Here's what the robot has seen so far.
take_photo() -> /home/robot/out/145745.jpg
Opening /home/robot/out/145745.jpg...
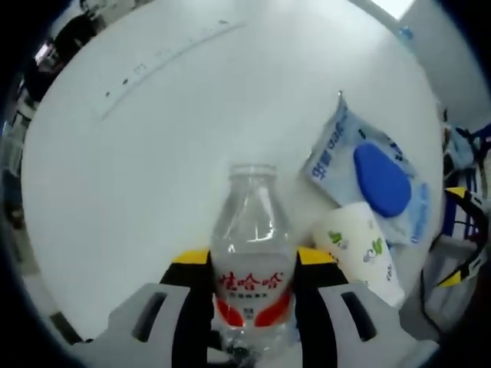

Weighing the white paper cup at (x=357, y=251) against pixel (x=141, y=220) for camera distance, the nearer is the white paper cup at (x=357, y=251).
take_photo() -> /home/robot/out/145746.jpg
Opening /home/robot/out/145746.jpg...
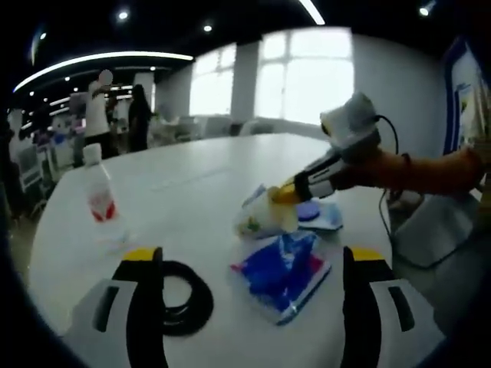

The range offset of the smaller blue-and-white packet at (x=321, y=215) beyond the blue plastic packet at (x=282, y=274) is 151 millimeters.
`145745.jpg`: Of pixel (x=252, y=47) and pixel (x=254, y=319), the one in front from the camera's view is pixel (x=254, y=319).
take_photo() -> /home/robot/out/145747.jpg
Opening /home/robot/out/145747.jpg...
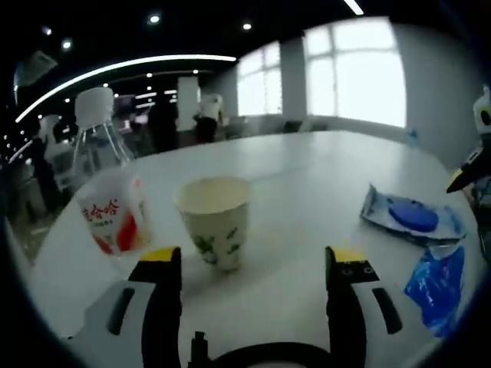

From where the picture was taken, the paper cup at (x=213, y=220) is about 108 millimeters away.
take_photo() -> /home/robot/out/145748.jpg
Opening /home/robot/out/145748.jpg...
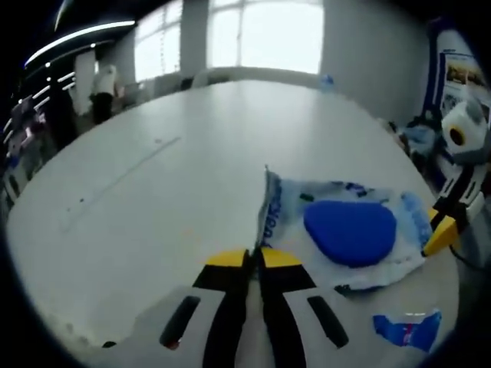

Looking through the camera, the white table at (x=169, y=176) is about 201 millimeters away.
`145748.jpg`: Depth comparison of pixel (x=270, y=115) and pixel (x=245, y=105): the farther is pixel (x=245, y=105).
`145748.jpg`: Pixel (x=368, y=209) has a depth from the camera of 143 millimeters.
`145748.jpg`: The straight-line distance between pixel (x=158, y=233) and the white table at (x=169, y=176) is 91 millimeters.
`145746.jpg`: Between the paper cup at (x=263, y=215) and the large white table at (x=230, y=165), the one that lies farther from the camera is the large white table.
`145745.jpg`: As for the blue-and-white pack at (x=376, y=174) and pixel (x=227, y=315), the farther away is the blue-and-white pack at (x=376, y=174).
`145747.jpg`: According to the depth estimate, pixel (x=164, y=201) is 277 millimeters from the camera.
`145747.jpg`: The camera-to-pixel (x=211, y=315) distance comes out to 95 millimeters.
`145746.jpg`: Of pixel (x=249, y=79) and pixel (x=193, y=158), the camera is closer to pixel (x=193, y=158).
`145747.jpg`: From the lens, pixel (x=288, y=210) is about 239 millimeters away.
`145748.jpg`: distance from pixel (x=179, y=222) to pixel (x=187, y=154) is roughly 135 millimeters
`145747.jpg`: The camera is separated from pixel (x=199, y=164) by 503 millimeters.
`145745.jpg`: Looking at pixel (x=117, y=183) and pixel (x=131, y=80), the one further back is pixel (x=131, y=80).
